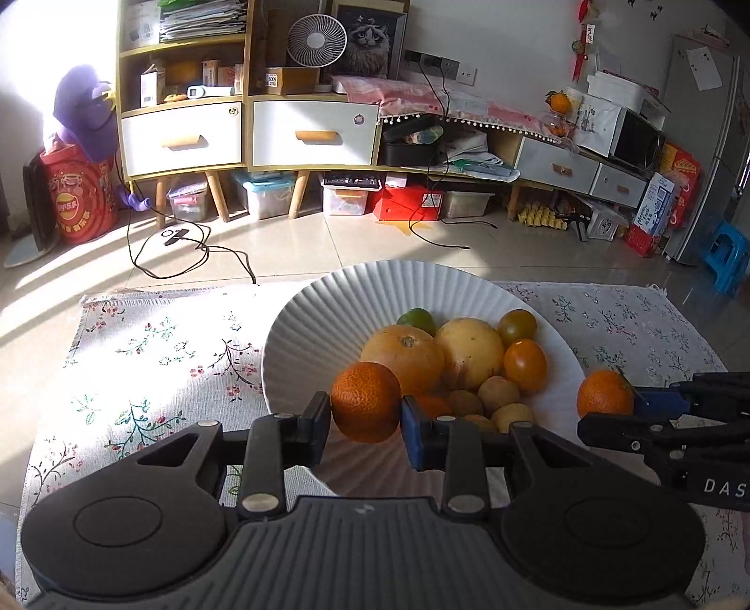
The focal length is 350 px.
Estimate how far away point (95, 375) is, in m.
0.190
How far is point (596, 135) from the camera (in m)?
1.113
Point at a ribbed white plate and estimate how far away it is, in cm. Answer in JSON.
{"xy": [299, 337], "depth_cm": 20.8}
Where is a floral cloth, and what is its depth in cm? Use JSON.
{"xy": [154, 356], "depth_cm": 21.2}
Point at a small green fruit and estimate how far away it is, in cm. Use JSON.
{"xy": [416, 320], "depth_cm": 23.1}
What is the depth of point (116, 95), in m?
0.621
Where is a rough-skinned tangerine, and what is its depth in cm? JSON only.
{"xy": [366, 402], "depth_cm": 13.6}
